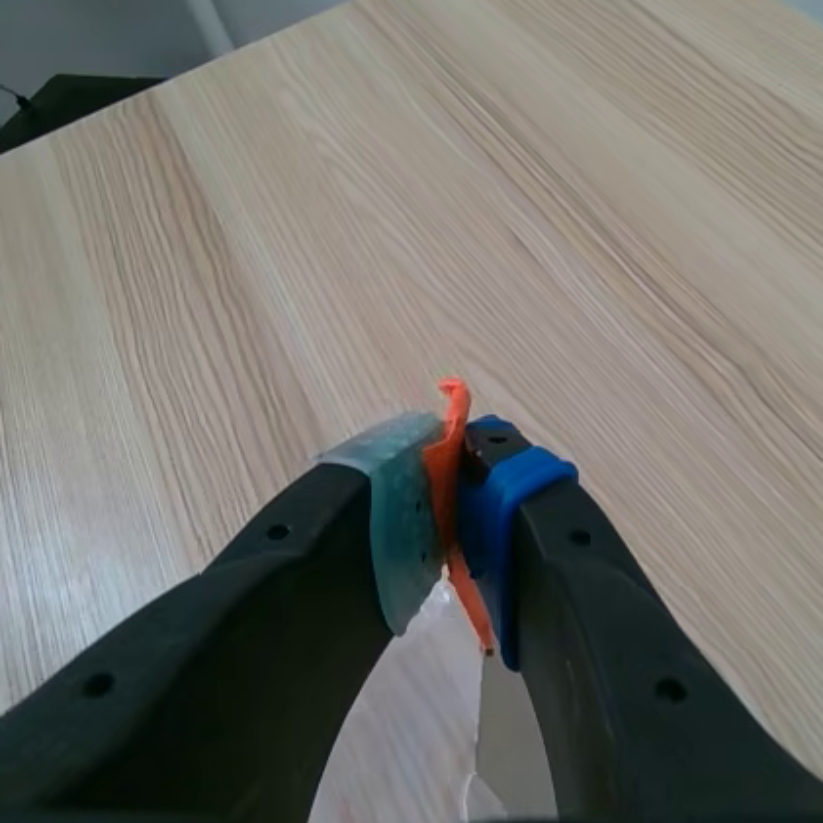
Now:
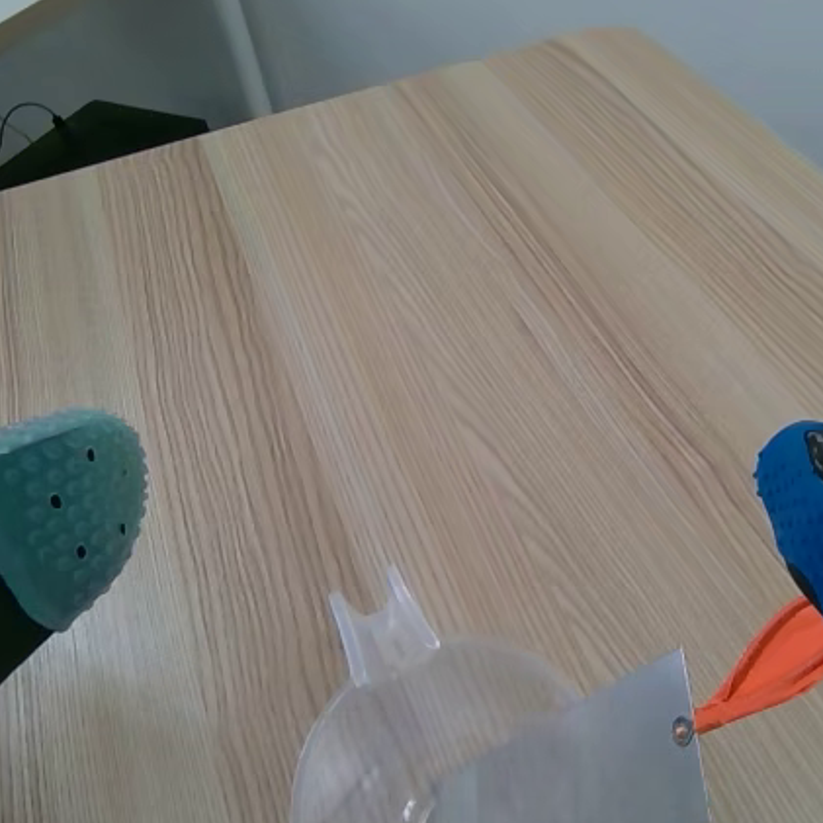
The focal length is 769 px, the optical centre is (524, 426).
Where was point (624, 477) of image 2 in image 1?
[645, 392]
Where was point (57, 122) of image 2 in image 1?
[22, 103]
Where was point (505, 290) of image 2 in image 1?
[494, 206]
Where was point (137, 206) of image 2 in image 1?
[97, 170]
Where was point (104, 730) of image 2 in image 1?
hidden
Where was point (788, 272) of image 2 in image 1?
[804, 146]
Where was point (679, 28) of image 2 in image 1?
out of view
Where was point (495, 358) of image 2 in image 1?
[492, 281]
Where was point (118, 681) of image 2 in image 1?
hidden
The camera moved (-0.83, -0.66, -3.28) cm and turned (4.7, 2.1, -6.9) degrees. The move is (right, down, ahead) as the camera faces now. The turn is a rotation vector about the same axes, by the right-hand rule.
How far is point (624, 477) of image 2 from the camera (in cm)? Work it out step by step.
Same point in image 1: (645, 392)
Lens distortion: small
With the camera's turn undone = (645, 392) rotated by (-4.7, -2.1, 6.9) degrees = (616, 468)
Shift in y = 468 - 477 = -9 px, too small to triangulate
Depth ≈ 39.0 cm
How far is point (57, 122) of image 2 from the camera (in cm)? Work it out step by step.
Same point in image 1: (22, 103)
Lens distortion: too large to triangulate
Depth ≈ 108.6 cm
